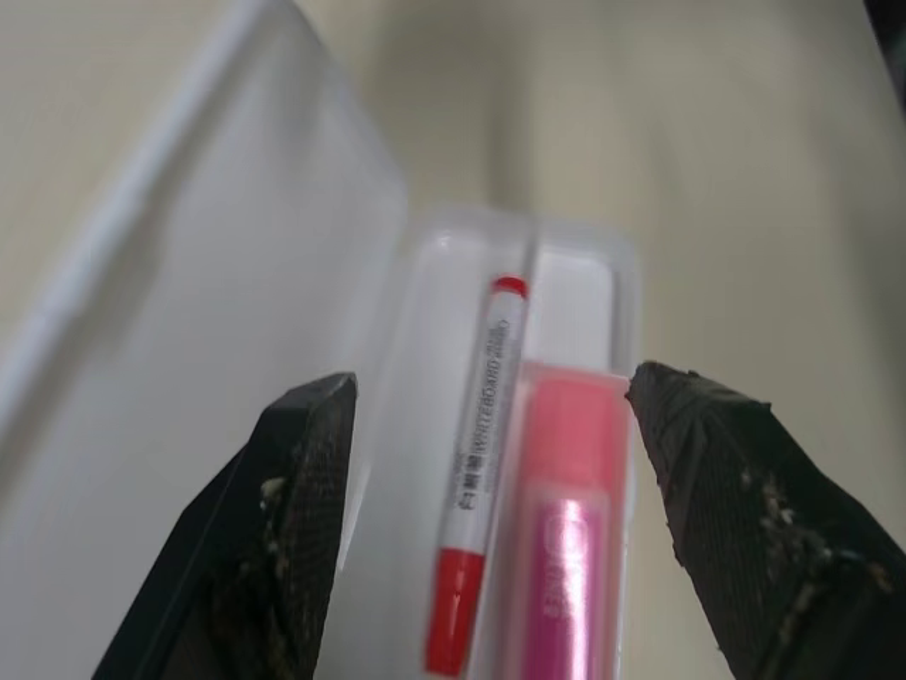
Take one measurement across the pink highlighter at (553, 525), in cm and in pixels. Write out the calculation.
True size ≈ 3.1 cm
Opposite edges: (516, 523), (622, 530)
Size in pixels = √((622 − 516)² + (530 − 523)²) = 106 px
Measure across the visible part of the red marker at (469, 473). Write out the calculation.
True size ≈ 1.4 cm
Opposite edges: (453, 471), (496, 479)
Size in pixels = √((496 − 453)² + (479 − 471)²) = 44 px
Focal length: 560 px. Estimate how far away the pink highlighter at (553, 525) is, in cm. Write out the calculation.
Distance from the camera = focal length × true size / size in pixels = 560 × 3.1 / 106 = 16.4 cm
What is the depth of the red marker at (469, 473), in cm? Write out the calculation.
Distance from the camera = focal length × true size / size in pixels = 560 × 1.4 / 44 = 17.8 cm
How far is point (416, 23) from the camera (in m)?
0.292
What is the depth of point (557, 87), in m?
0.265
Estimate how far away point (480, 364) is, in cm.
19.2
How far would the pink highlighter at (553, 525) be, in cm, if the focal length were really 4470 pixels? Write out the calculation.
Distance from the camera = focal length × true size / size in pixels = 4470 × 3.1 / 106 = 130.7 cm
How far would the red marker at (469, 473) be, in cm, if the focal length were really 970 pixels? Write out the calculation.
Distance from the camera = focal length × true size / size in pixels = 970 × 1.4 / 44 = 30.9 cm
